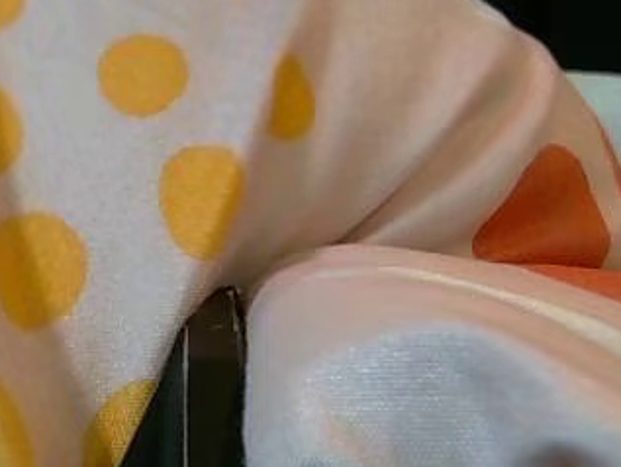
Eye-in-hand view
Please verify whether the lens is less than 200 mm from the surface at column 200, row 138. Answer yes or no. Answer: Yes.
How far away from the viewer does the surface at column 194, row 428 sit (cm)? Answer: About 7.1 cm.
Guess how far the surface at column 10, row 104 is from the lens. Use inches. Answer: About 3.7 in.
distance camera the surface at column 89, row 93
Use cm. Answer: About 9.5 cm.
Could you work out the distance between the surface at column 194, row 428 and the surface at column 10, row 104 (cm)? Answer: About 4.8 cm.
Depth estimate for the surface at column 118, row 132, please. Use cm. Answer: About 9.4 cm.
